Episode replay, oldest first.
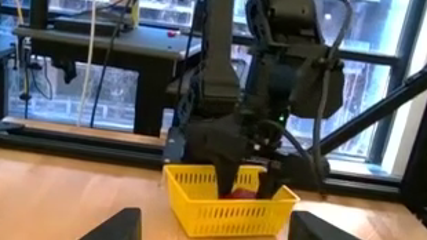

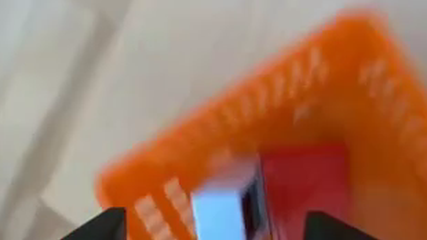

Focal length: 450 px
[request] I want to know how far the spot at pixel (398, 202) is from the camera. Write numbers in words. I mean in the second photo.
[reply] Seven inches
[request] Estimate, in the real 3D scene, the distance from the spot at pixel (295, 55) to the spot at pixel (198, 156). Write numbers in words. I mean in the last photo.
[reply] Two inches
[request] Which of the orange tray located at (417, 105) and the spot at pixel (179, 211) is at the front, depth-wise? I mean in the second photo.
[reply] The orange tray located at (417, 105)
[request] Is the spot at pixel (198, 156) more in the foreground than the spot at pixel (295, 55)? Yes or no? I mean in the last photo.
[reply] No
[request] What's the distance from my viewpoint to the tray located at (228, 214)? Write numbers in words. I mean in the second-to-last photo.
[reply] Twenty-one inches
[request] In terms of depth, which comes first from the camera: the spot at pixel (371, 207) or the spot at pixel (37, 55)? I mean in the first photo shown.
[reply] The spot at pixel (371, 207)
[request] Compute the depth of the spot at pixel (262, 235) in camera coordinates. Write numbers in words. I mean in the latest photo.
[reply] Seven inches
